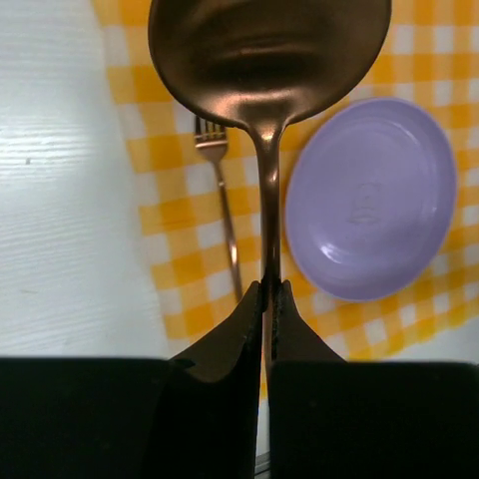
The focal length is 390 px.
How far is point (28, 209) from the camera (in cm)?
28.5
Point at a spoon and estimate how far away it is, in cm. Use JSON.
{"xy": [255, 65], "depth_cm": 12.8}
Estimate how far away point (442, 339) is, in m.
0.513
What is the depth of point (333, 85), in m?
0.132
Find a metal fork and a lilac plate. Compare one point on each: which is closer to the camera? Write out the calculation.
Metal fork: pixel (211, 137), depth: about 32.1 cm
Lilac plate: pixel (372, 189), depth: about 39.7 cm
Compare the depths: 32.1 < 39.7
Closer: metal fork
